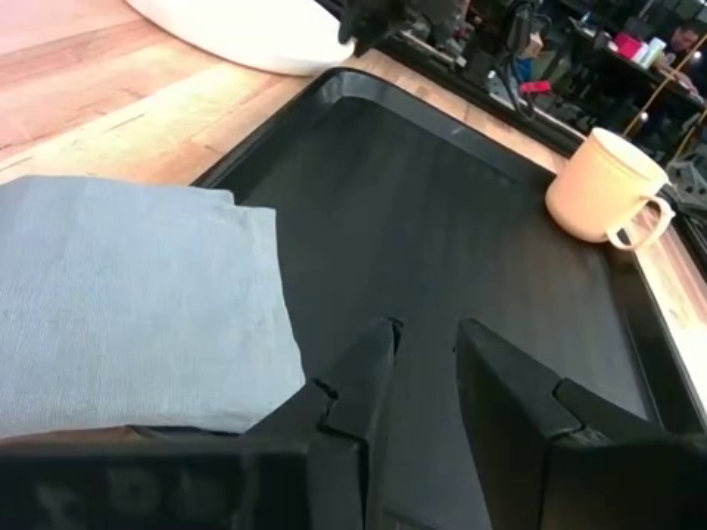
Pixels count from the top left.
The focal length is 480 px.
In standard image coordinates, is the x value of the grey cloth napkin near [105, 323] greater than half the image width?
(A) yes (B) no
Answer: B
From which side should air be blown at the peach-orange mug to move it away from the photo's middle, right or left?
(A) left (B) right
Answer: A
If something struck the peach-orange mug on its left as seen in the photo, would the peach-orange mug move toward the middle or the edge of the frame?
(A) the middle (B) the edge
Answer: B
